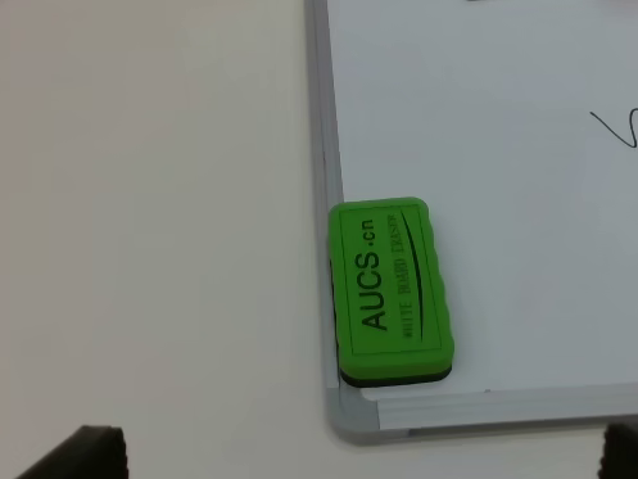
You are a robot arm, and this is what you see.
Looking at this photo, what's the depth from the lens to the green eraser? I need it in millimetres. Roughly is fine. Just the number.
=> 393
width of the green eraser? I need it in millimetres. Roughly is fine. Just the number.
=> 57
